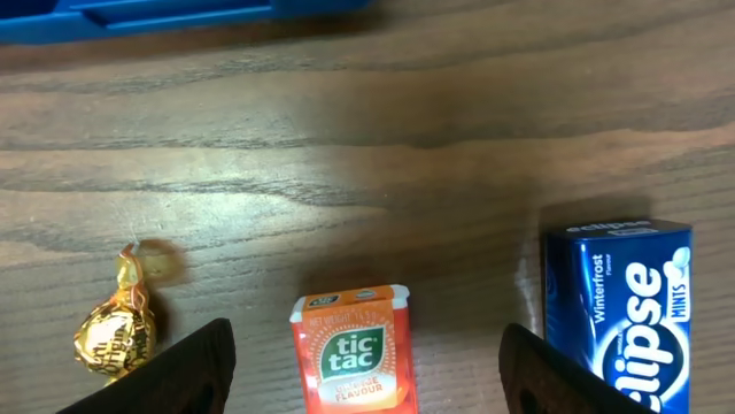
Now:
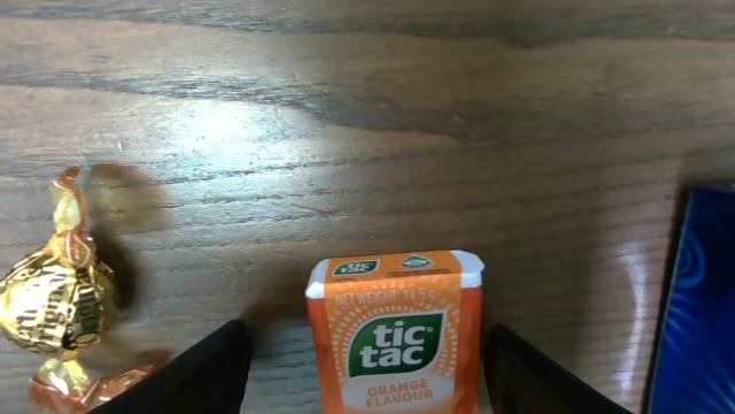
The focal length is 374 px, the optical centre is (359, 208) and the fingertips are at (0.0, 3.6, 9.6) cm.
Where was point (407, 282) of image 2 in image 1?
[356, 307]
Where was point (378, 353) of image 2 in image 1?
[341, 359]
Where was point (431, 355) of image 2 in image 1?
[378, 358]
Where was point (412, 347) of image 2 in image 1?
[364, 353]
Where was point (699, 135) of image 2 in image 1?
[547, 197]
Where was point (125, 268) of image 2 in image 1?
[161, 312]
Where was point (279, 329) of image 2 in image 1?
[274, 351]
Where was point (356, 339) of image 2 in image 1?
[325, 350]
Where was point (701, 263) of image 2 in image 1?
[554, 284]
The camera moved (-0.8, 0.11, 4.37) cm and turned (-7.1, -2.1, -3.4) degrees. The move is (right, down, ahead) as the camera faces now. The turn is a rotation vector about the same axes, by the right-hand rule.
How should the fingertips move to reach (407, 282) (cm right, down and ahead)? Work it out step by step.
Match in image 1: (356, 307)
Lens distortion: small
Corrected for the turn = (356, 307) rotated by (7.1, 2.1, 3.4) degrees = (365, 259)
Disparity in x = 365 − 407 = -42 px
Pixels from centre = 365 − 359 = 6 px
Depth = (focal length × move right − pixels from centre × move ahead) ÷ disparity = (374 × (-0.8) − 6 × 4.37) ÷ (-42) = (-299.2 − 26.22) ÷ (-42) = -325.42 ÷ (-42) = 7.7 cm
Right of the camera = (x − centre x) × depth ÷ focal length = (407 − 359) × 7.7 ÷ 374 = 1.0 cm
Down from the camera = (y − centre y) × depth ÷ focal length = (282 − 208) × 7.7 ÷ 374 = 1.5 cm
Offset = (right, down, depth) − fingertips = (1.0, 1.5, 7.7) − (0.0, 3.6, 9.6) = (1.0, -2.1, -1.9) cm
Between the fingers? no
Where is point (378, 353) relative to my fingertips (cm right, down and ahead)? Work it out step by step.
Match in image 1: (341, 359)
Lens distortion: small
Corrected for the turn = (341, 359) rotated by (7.1, 2.1, 3.4) degrees = (348, 306)
Disparity in y = 306 − 353 = -47 px
Pixels from centre = 306 − 208 = 98 px
Depth = (focal length × move down − pixels from centre × move ahead) ÷ disparity = (374 × 0.11 − 98 × 4.37) ÷ (-47) = (41.14 − 428.26) ÷ (-47) = -387.12 ÷ (-47) = 8.2 cm
Right of the camera = (x − centre x) × depth ÷ focal length = (378 − 359) × 8.2 ÷ 374 = 0.4 cm
Down from the camera = (y − centre y) × depth ÷ focal length = (353 − 208) × 8.2 ÷ 374 = 3.2 cm
Offset = (right, down, depth) − fingertips = (0.4, 3.2, 8.2) − (0.0, 3.6, 9.6) = (0.4, -0.4, -1.4) cm
Between the fingers? yes
